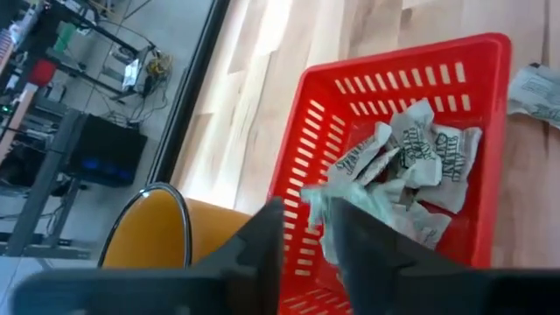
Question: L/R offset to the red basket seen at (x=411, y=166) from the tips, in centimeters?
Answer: Right 6.3 cm

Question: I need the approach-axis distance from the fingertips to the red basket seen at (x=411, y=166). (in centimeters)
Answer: 5.3 cm

